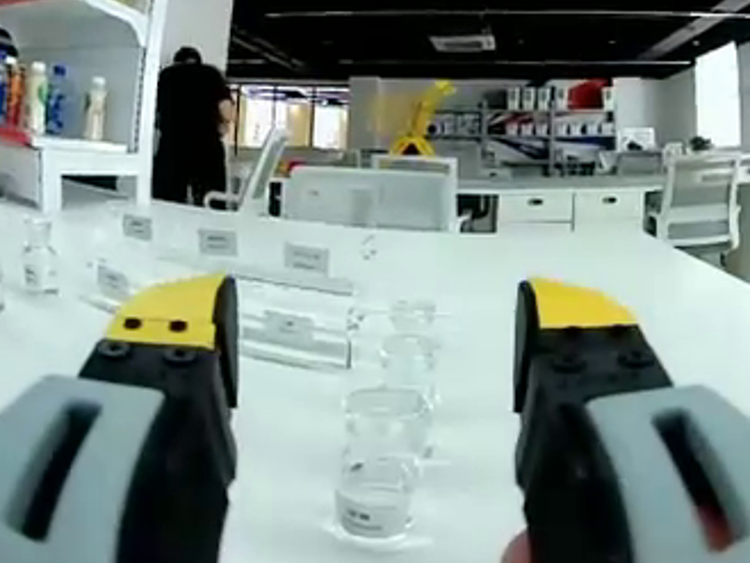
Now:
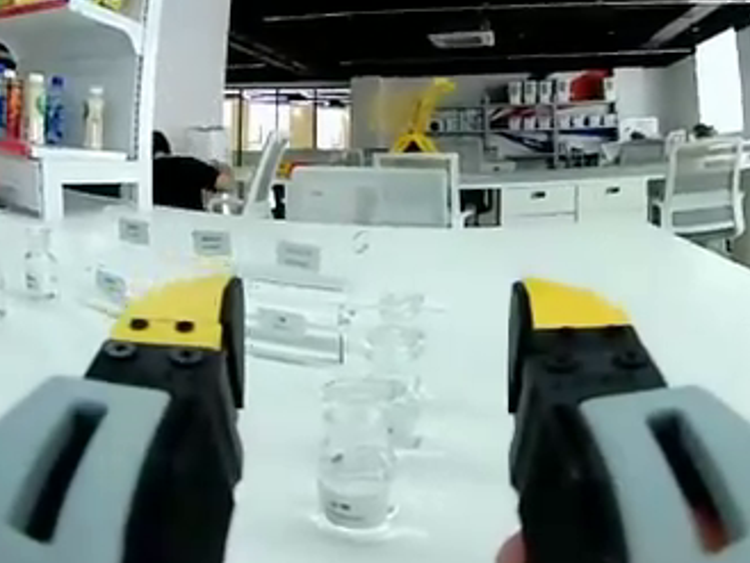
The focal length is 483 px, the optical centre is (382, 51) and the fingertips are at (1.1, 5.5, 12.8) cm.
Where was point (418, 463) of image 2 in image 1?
[436, 473]
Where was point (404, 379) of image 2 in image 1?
[420, 389]
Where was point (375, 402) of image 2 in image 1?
[397, 415]
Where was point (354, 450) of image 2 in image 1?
[374, 460]
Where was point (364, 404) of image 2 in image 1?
[386, 416]
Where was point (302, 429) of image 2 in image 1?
[314, 436]
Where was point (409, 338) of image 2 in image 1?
[425, 348]
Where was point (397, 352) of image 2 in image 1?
[414, 361]
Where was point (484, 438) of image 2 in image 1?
[496, 446]
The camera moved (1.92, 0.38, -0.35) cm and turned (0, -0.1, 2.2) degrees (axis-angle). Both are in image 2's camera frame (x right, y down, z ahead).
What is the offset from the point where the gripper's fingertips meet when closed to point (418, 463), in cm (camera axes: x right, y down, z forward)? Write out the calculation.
Match in image 1: (436, 473)
Lens distortion: too large to triangulate
Depth ≈ 22.5 cm
Right of the camera ≈ 2.3 cm
Down from the camera ≈ 26.5 cm
From the fingertips = (right, down, depth) - fingertips = (2.3, 26.5, 22.5) - (1.1, 5.5, 12.8) = (1.2, 21.0, 9.7) cm
If I closed now, would that point be between the fingertips? no
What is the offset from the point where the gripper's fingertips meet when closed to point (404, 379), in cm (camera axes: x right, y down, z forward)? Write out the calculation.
Match in image 1: (420, 389)
Lens distortion: too large to triangulate
Depth ≈ 25.8 cm
Right of the camera ≈ 1.4 cm
Down from the camera ≈ 21.1 cm
From the fingertips = (right, down, depth) - fingertips = (1.4, 21.1, 25.8) - (1.1, 5.5, 12.8) = (0.3, 15.6, 13.0) cm
If I closed now, would that point be between the fingertips? no
